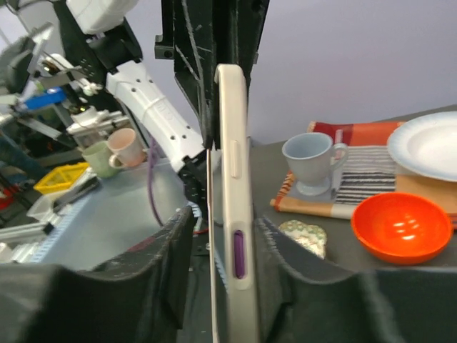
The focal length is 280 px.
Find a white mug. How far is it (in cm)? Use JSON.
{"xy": [305, 146], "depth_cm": 52.5}
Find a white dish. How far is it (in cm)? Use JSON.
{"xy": [423, 146], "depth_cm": 50.5}
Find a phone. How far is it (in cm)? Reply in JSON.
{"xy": [232, 196], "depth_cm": 11.8}
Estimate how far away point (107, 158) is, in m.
0.837
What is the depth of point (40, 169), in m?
3.019
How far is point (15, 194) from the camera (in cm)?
298.3
